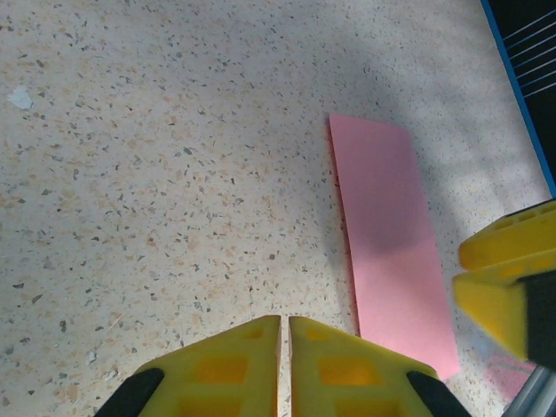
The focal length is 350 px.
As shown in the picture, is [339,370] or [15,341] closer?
[339,370]

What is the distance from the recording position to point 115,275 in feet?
0.488

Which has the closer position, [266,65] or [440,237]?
[266,65]

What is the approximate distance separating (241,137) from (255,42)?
2.96 inches

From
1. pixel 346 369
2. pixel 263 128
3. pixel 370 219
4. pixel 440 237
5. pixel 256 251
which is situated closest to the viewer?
pixel 346 369

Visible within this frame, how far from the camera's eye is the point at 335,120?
262 mm

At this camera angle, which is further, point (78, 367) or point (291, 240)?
point (291, 240)

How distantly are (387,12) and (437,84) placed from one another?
0.313ft

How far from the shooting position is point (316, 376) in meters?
0.063

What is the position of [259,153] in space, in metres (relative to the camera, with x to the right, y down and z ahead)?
(-0.011, -0.034, 0.211)

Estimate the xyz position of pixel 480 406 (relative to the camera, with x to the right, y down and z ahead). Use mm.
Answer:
(168, 164, 282)

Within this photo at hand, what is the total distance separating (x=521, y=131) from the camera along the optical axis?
0.524m

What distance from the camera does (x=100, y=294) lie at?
0.471 feet

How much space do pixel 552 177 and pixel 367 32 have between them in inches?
17.29

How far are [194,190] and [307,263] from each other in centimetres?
8.2

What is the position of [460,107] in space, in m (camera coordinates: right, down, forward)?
(0.218, -0.121, 0.408)

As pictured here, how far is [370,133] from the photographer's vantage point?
28.5 cm

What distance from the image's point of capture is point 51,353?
129 mm

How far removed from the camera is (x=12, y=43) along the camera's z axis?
0.482 feet

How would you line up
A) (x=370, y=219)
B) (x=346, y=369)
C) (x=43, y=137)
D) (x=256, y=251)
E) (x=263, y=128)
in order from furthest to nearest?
(x=370, y=219) → (x=263, y=128) → (x=256, y=251) → (x=43, y=137) → (x=346, y=369)

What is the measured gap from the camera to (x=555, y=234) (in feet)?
0.588

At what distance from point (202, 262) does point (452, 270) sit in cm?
23.9

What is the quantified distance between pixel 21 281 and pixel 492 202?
437 millimetres
